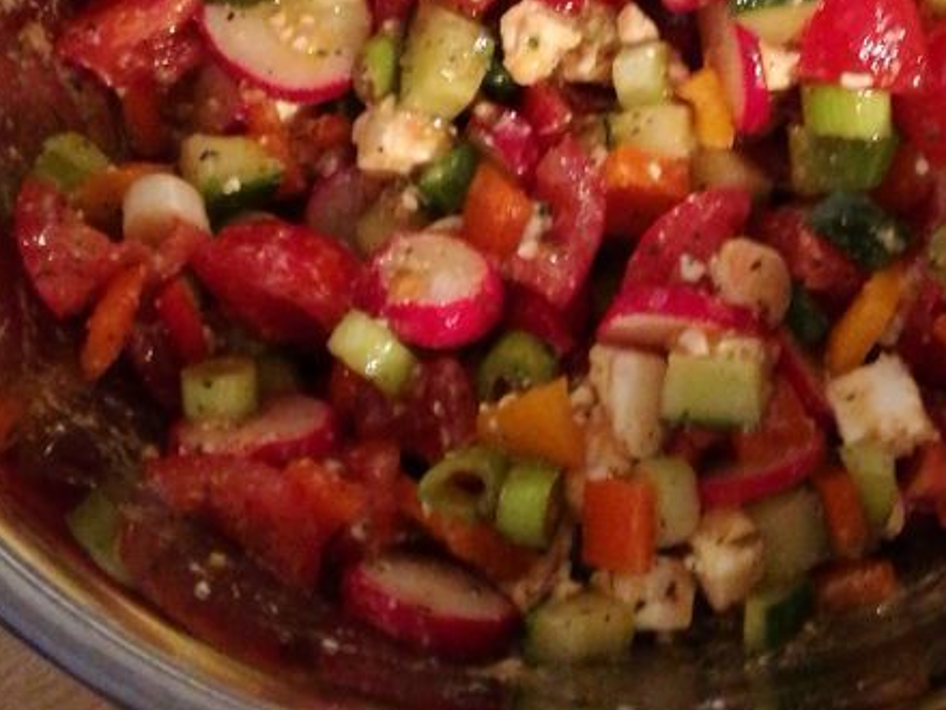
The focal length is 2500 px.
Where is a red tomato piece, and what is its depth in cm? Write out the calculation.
Location: (280, 278)
Endpoints: (194, 252), (353, 300)
Size in pixels = sqrt((353 - 194)^2 + (300 - 252)^2) = 166 px
True size ≈ 2.6 cm
Distance = focal length * true size / size in pixels = 2500 * 2.6 / 166 = 39.2 cm
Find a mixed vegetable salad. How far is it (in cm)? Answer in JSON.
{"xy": [665, 41], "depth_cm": 41.3}
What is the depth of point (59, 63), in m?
0.40
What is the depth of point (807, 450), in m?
0.39
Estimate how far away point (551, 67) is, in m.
0.41
